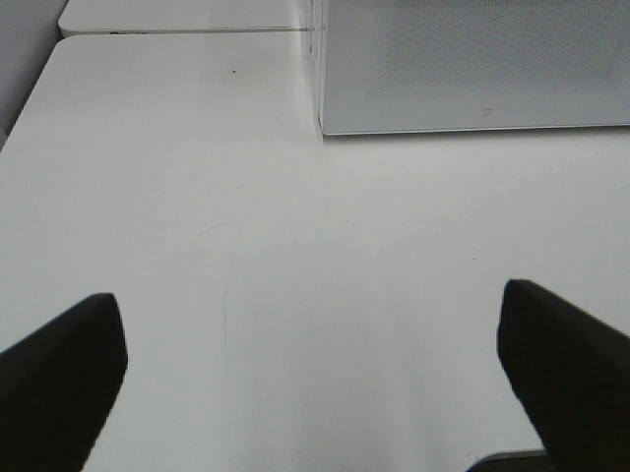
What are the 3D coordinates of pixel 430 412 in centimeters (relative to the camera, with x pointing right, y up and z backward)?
(8.6, -14.5, -35.8)

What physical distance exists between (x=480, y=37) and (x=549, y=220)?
189mm

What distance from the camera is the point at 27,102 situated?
1.969ft

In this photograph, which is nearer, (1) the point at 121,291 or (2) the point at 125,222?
(1) the point at 121,291

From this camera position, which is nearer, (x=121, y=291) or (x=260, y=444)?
(x=260, y=444)

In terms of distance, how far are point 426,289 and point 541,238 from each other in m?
0.13

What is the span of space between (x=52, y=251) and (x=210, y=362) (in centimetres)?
19.2

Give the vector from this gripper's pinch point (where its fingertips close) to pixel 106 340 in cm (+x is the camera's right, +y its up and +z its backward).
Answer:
(-4.7, 0.3, 1.0)

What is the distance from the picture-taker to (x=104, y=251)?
0.45m

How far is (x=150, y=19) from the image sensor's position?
732 millimetres

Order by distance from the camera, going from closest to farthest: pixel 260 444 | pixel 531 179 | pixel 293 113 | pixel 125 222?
1. pixel 260 444
2. pixel 125 222
3. pixel 531 179
4. pixel 293 113

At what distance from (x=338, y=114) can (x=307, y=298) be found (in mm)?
207

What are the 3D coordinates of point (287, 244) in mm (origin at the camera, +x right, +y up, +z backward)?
(-24, -28, -458)

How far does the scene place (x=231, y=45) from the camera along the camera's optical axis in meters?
0.69

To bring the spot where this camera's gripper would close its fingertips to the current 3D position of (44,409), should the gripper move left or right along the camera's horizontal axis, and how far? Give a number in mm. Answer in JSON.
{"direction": "left", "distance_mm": 48}

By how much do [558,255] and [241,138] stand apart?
0.35 metres

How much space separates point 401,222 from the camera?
476 mm

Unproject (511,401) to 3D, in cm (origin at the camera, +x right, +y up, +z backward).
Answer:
(14.7, -13.9, -36.4)

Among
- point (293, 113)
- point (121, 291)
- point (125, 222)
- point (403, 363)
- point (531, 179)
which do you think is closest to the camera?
point (403, 363)

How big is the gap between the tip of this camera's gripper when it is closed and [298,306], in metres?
0.30

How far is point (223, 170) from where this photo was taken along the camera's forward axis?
52.3 cm

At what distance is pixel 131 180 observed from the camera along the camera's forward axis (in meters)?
0.51

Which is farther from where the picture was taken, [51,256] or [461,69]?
[461,69]

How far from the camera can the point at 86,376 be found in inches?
4.04

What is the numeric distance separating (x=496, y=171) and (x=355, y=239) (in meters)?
0.18

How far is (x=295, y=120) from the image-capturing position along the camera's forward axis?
0.58 m

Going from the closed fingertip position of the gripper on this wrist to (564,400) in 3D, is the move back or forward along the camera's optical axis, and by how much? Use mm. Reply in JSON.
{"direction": "back", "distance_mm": 24}
